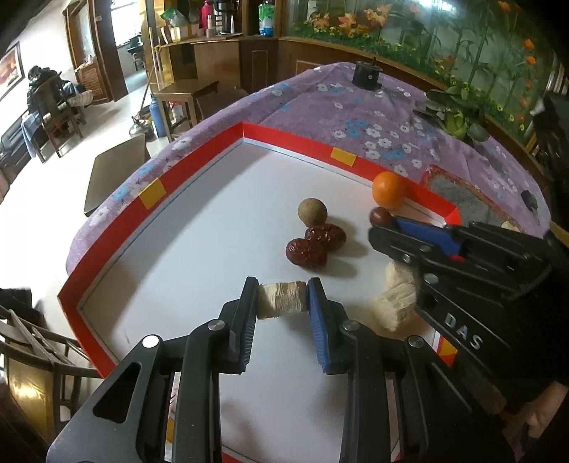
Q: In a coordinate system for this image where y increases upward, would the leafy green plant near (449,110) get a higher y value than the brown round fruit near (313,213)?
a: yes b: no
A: a
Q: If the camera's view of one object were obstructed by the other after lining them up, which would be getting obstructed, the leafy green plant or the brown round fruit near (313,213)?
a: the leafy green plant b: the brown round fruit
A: a
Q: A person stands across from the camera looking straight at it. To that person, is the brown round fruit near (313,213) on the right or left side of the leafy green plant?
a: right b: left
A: a
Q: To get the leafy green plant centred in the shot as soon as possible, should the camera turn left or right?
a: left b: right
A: b
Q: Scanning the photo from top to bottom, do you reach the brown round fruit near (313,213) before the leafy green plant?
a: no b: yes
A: a
